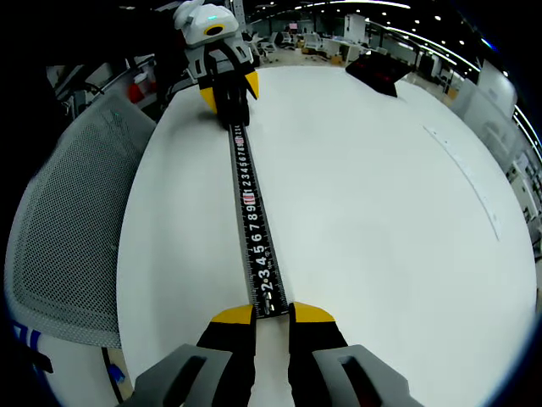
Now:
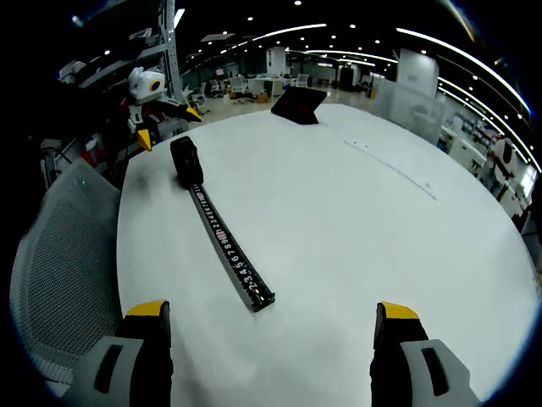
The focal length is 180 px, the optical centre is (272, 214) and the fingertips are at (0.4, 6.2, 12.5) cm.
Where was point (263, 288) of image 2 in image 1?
[279, 295]
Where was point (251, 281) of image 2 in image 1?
[267, 277]
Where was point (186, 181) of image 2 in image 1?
[227, 121]
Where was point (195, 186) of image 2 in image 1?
[236, 128]
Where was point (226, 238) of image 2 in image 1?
[254, 205]
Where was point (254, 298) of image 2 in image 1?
[262, 304]
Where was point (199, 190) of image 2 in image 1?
[240, 133]
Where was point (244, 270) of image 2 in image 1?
[263, 259]
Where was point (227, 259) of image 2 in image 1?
[245, 235]
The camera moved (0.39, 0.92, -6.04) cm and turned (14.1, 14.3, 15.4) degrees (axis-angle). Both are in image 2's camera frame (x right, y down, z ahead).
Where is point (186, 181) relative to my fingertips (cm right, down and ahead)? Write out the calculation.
Match in image 1: (227, 121)
Lens distortion: too large to triangulate
Depth by eye ≈ 29.9 cm
Right of the camera ≈ -15.7 cm
Down from the camera ≈ -6.0 cm
From the fingertips = (right, down, depth) - fingertips = (-15.7, -6.0, 29.9) - (0.4, 6.2, 12.5) = (-16.1, -12.2, 17.4) cm
Between the fingers? no
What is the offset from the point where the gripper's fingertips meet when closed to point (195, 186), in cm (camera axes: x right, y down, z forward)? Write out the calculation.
Match in image 1: (236, 128)
Lens distortion: too large to triangulate
Depth by eye ≈ 29.3 cm
Right of the camera ≈ -13.6 cm
Down from the camera ≈ -4.9 cm
From the fingertips = (right, down, depth) - fingertips = (-13.6, -4.9, 29.3) - (0.4, 6.2, 12.5) = (-14.0, -11.1, 16.8) cm
Between the fingers? no
